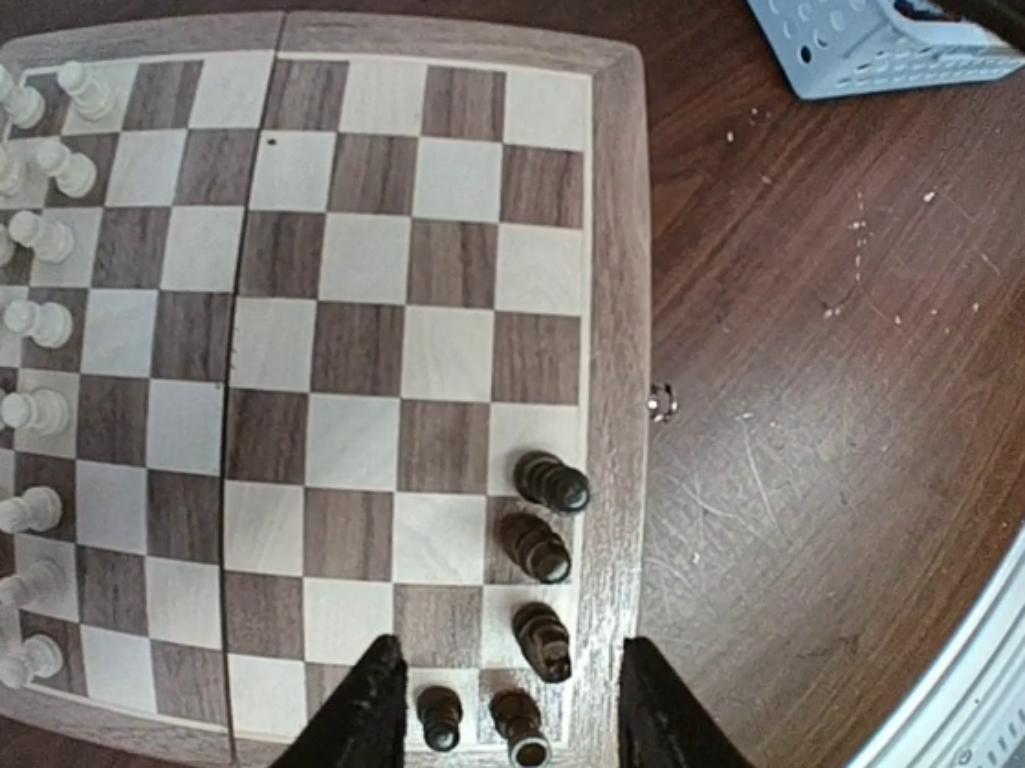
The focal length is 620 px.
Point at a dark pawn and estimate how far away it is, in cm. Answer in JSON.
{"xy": [547, 482], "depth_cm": 15.9}
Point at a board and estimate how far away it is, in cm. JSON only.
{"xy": [354, 281], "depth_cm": 20.0}
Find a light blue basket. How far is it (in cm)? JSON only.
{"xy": [831, 21], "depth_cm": 21.2}
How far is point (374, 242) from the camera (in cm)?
20.3
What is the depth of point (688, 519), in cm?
23.1
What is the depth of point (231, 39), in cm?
20.4
